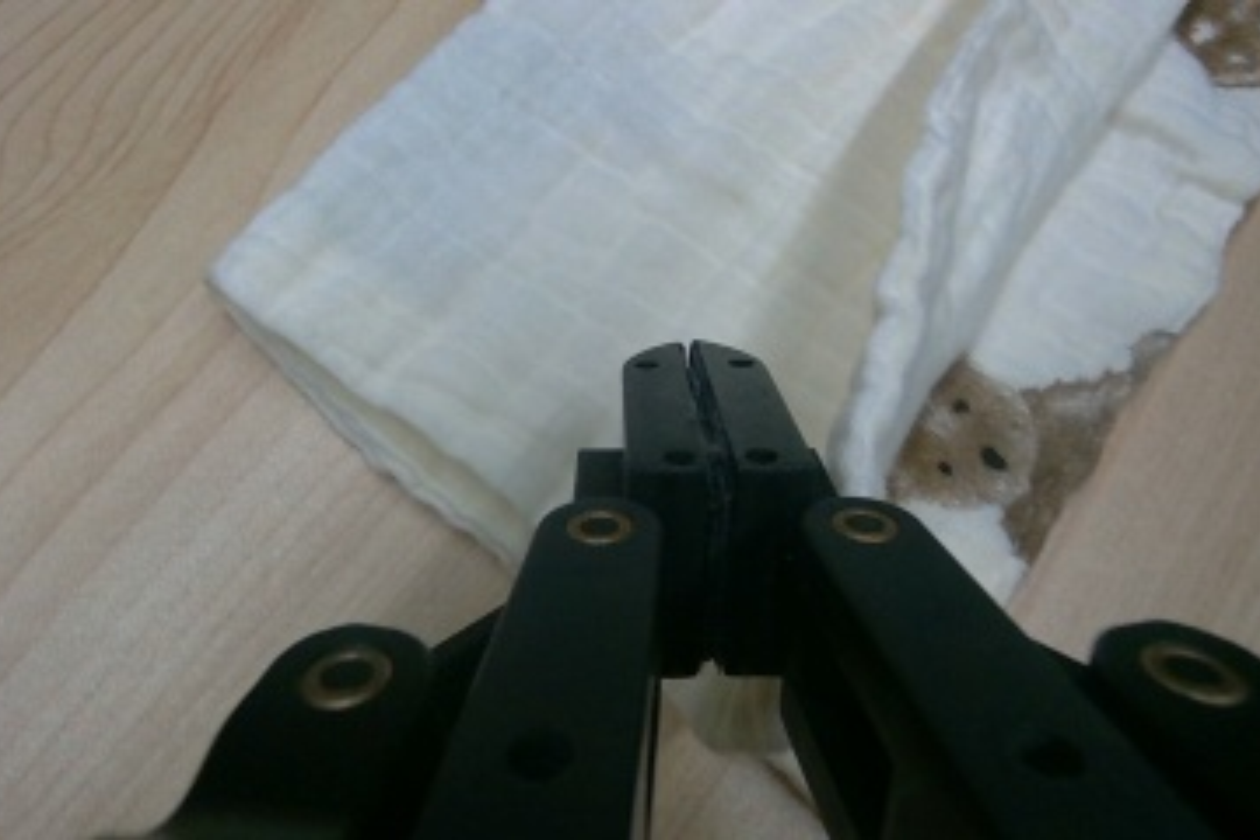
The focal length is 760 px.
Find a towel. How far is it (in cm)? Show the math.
Location: (908, 194)
Edge pixels: (222, 299), (1205, 299)
Apparent size = 1205 - 222 = 983 px
Actual size ≈ 18.8 cm
Distance = focal length * actual size / apparent size = 760 * 18.8 / 983 = 14.5 cm
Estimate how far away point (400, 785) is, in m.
0.05
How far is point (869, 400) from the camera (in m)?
0.12
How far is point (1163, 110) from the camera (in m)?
0.17
